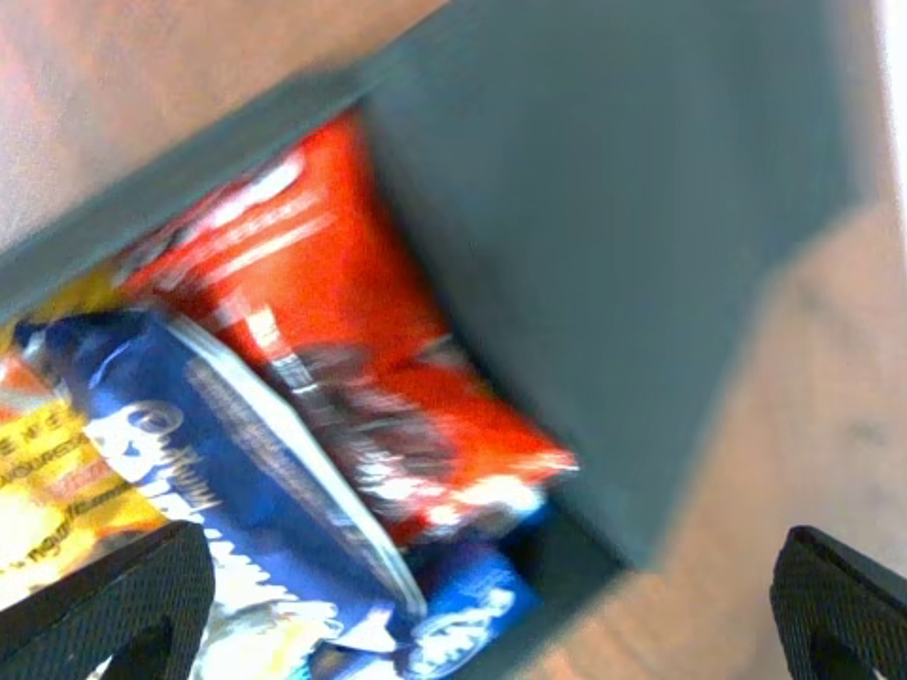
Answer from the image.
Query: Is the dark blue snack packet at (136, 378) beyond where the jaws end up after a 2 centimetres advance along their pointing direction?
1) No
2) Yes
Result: 2
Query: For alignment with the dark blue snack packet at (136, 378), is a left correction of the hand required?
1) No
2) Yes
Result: 2
